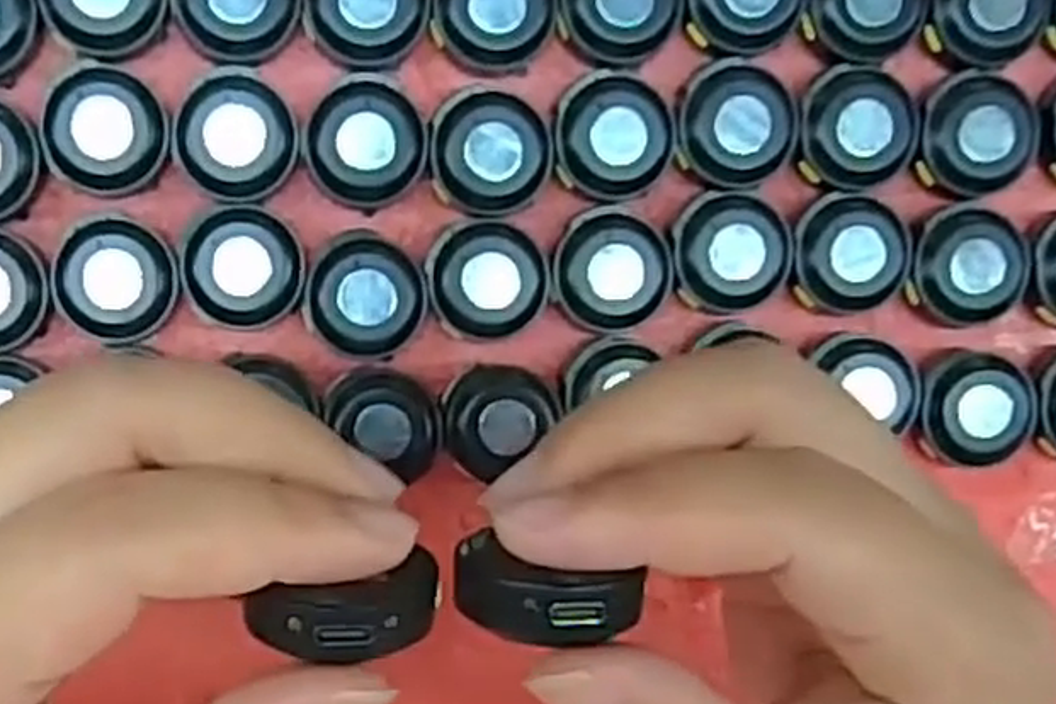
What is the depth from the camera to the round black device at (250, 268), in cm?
28.6
